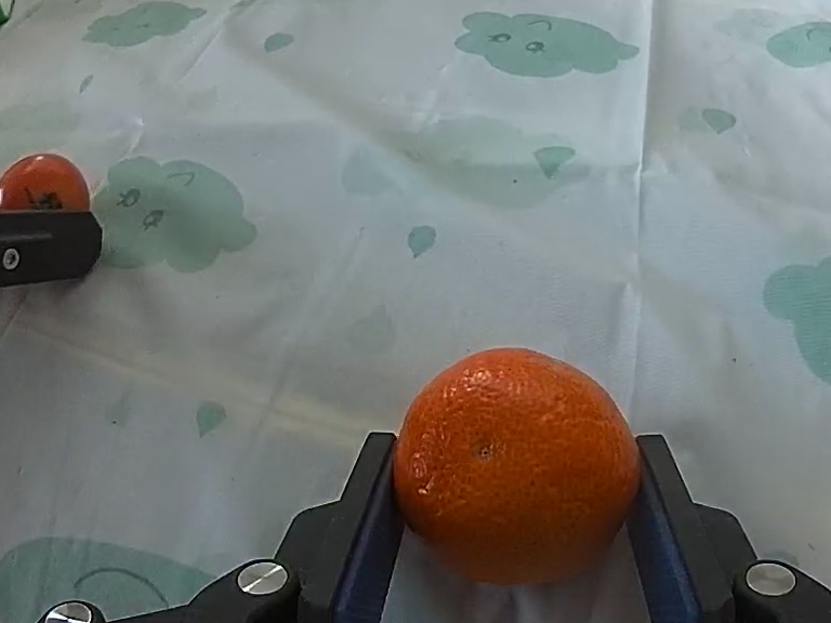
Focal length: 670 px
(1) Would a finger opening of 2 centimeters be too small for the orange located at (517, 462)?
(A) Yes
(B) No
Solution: (A) Yes
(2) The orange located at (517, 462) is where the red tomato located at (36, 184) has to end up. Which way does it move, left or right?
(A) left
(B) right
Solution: (B) right
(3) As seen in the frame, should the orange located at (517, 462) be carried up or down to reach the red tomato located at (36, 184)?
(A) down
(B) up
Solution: (B) up
